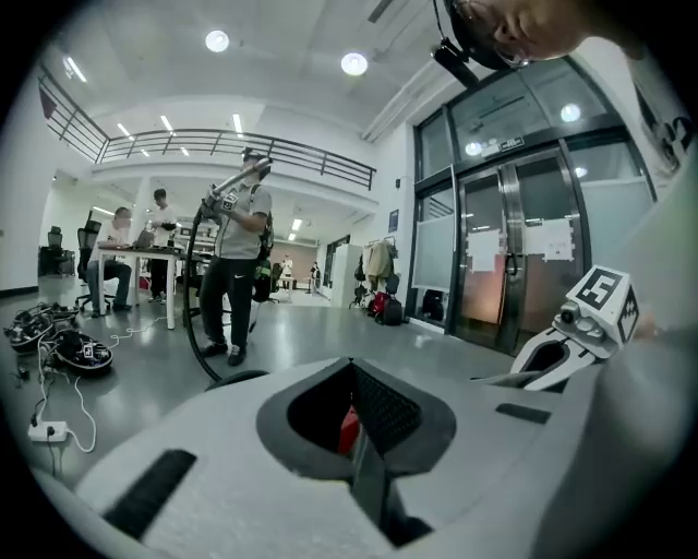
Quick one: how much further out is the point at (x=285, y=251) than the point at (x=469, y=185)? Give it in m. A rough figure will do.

4.5 m.

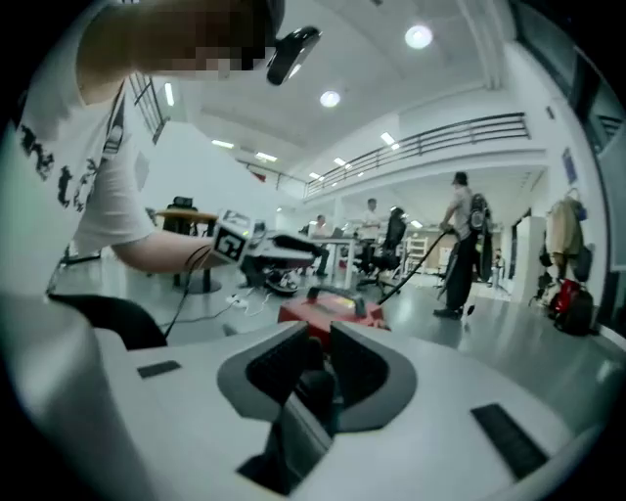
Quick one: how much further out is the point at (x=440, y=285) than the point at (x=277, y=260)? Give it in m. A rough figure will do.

3.3 m.

